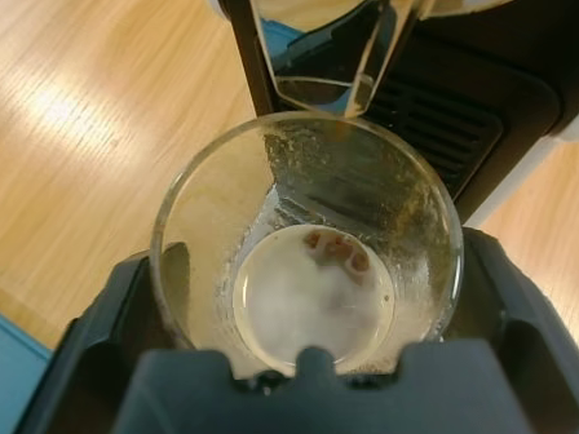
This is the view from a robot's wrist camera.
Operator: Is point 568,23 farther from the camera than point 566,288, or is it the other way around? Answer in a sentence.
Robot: Point 566,288 is further.
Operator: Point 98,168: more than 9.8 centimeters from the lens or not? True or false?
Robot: true
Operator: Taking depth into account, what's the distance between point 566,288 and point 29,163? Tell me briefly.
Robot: approx 30.5 centimeters
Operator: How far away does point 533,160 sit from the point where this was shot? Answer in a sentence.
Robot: Point 533,160 sits about 10.1 centimeters away.
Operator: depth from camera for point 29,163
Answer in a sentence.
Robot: I'd estimate 23.8 centimeters.
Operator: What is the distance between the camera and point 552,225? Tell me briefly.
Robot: Estimated at 19.9 centimeters.
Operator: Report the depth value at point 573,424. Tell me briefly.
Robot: 5.5 centimeters.
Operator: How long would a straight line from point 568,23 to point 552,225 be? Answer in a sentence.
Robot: My estimate is 16.4 centimeters.
